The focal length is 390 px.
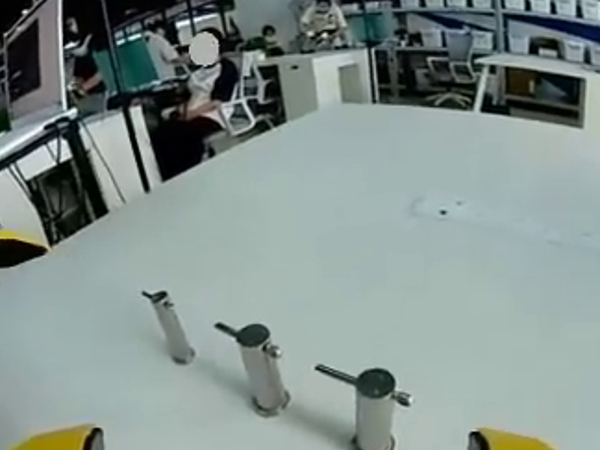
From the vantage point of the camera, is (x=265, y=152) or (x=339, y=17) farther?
(x=339, y=17)

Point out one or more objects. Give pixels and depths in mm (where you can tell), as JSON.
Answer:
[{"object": "cotter pin", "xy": [337, 375]}, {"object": "person", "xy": [199, 108], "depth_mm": 2370}, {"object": "monitor", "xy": [39, 49], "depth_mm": 569}]

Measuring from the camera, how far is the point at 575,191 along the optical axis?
472 millimetres

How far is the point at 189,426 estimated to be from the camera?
22.7 cm

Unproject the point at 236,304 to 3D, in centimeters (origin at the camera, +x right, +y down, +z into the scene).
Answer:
(-5.7, 7.1, 34.3)

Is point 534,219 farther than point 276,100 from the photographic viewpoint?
No

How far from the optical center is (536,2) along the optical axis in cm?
344.4

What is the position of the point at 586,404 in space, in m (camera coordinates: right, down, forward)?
(0.199, 0.114, 0.193)

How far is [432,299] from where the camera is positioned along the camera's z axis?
1.041 ft

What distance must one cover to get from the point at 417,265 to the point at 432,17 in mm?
5233

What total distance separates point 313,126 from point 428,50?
15.077 feet

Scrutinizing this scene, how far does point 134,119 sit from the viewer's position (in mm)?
2042

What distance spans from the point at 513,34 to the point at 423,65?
1329mm

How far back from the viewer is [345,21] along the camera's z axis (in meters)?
4.200

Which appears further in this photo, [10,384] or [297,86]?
[297,86]

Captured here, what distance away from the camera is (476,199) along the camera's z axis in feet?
1.556

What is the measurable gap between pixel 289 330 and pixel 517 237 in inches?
10.62

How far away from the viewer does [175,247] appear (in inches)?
17.98
